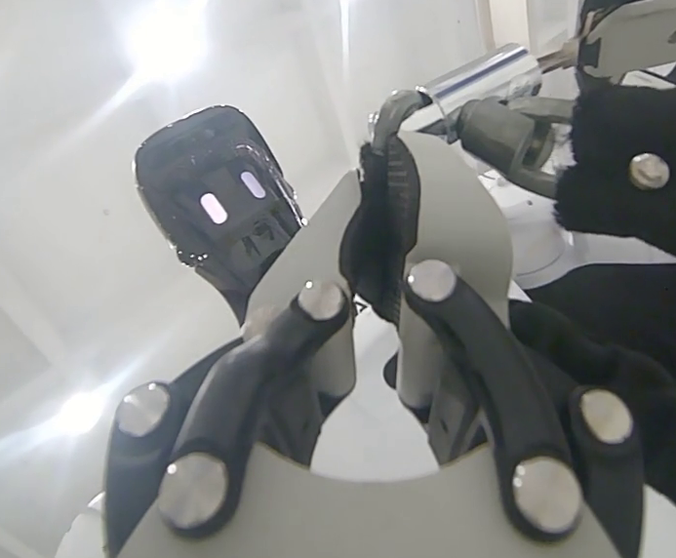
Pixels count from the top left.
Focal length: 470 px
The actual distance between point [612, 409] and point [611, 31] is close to 4.6in.
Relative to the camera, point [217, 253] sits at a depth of 21.3in.
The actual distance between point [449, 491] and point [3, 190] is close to 171.3in.
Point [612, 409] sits 2.7in from the camera.
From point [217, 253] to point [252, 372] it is 18.9in.
